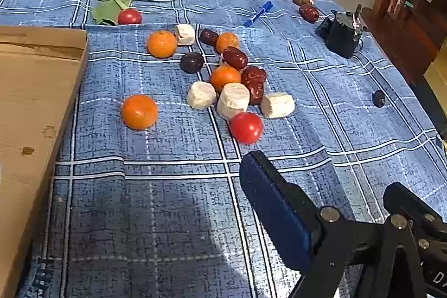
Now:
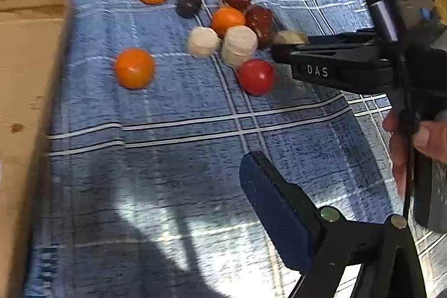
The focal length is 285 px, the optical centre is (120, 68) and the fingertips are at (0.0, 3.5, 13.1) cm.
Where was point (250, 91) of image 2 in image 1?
[240, 140]
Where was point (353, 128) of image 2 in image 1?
[331, 178]
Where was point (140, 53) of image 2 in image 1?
[145, 99]
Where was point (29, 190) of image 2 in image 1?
[34, 207]
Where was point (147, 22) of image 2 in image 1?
[153, 73]
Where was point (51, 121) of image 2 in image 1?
[59, 149]
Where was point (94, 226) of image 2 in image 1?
[89, 243]
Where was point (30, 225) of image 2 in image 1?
[31, 238]
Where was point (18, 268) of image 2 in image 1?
[15, 275]
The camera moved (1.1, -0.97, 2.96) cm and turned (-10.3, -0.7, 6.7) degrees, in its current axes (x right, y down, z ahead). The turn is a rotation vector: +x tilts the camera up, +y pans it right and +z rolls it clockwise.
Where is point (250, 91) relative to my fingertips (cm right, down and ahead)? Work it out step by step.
Same point in image 1: (240, 140)
Lens distortion: too large to triangulate
Depth ~ 21.5 cm
Right of the camera ~ 10.6 cm
Down from the camera ~ 1.9 cm
Offset = (right, down, depth) - fingertips = (10.6, 1.9, 21.5) - (0.0, 3.5, 13.1) = (10.6, -1.6, 8.4) cm
Between the fingers? no
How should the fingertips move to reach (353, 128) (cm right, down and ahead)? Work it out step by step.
Same point in image 1: (331, 178)
Lens distortion: too large to triangulate
Depth ~ 18.1 cm
Right of the camera ~ 20.1 cm
Down from the camera ~ 5.2 cm
Offset = (right, down, depth) - fingertips = (20.1, 5.2, 18.1) - (0.0, 3.5, 13.1) = (20.1, 1.7, 5.0) cm
Between the fingers? no
